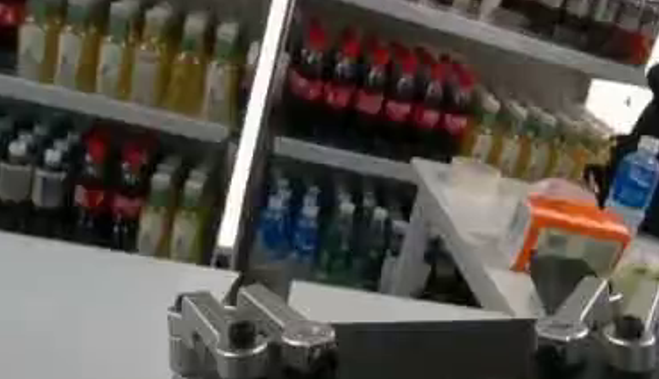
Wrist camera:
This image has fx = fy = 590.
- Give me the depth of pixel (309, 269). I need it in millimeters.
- 1418 millimeters
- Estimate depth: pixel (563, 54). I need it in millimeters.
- 1303 millimeters
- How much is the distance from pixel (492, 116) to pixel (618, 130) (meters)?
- 0.517 meters
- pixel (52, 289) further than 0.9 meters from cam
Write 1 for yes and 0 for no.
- 0
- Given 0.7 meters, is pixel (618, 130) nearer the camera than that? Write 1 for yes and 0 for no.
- 0
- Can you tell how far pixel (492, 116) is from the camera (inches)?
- 52.8 inches
